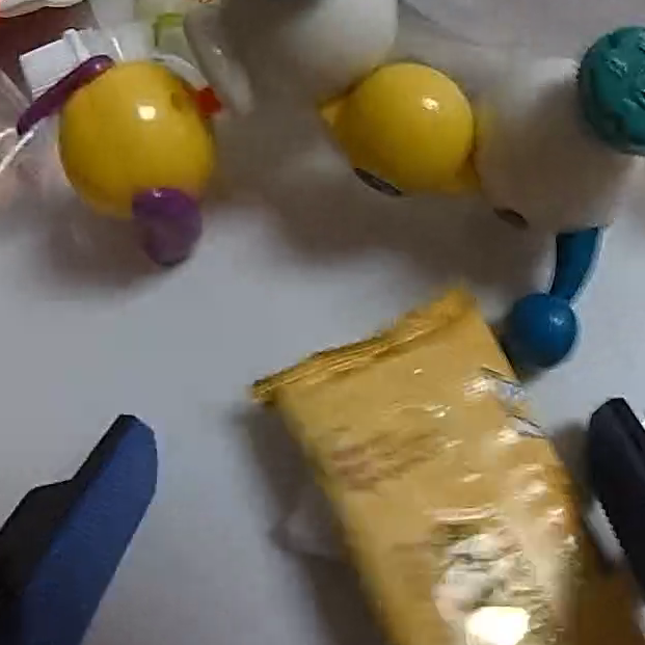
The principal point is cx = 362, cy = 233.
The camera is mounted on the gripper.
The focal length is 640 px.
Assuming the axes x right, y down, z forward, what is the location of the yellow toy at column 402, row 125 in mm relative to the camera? (6, -26, 119)
